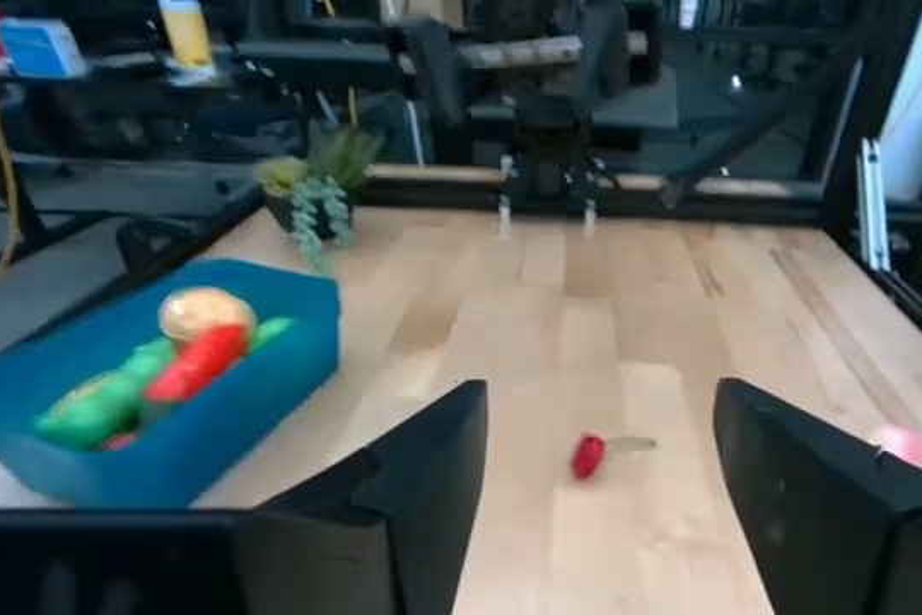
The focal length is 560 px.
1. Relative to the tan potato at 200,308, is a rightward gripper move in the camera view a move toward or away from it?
away from
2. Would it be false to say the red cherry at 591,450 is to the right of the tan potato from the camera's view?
no
